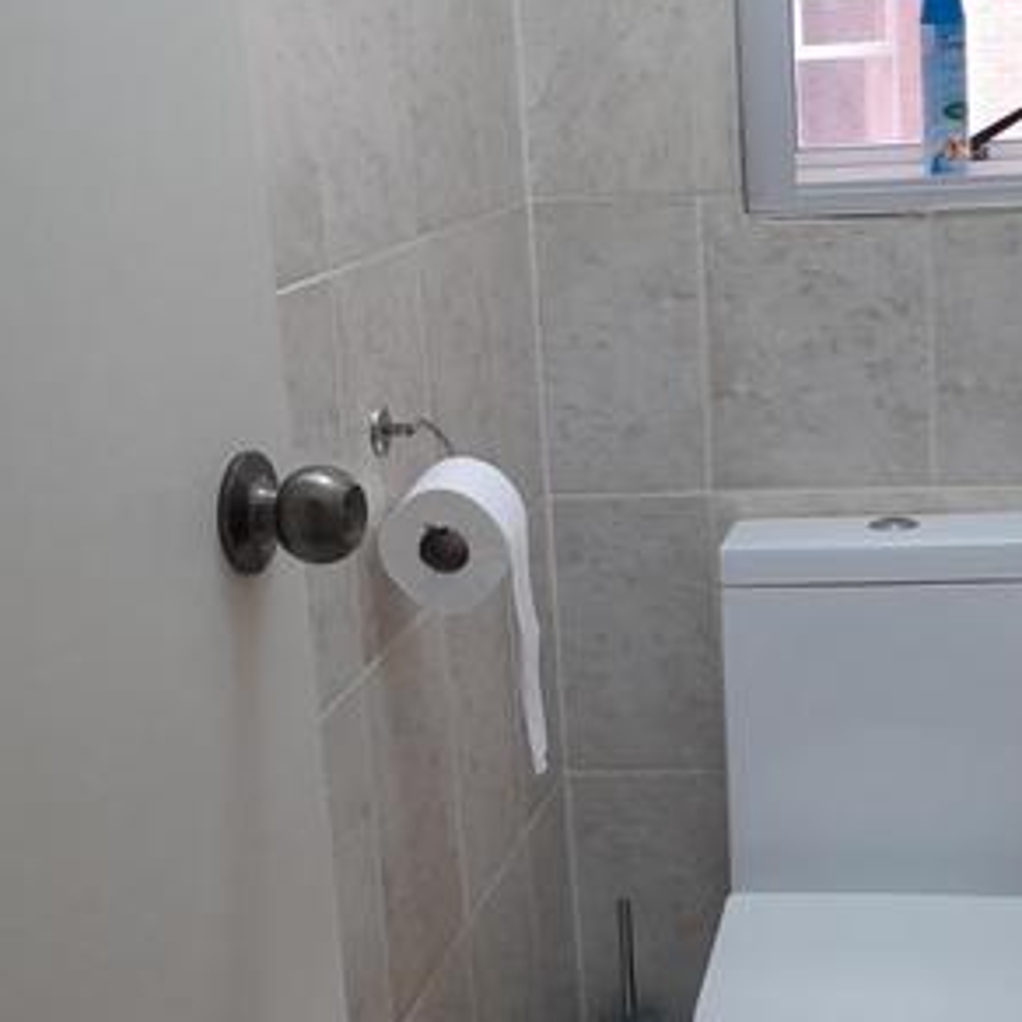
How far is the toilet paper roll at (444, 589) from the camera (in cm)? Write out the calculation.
Opposite edges: (378, 524), (548, 754)
Real size ~ 23.9 cm
Size in the image = sqrt((548 - 378)**2 + (754 - 524)**2) = 286 px
Focal length ~ 2100 px
Depth = focal length * real size / size in the image = 2100 * 23.9 / 286 = 175.5 cm
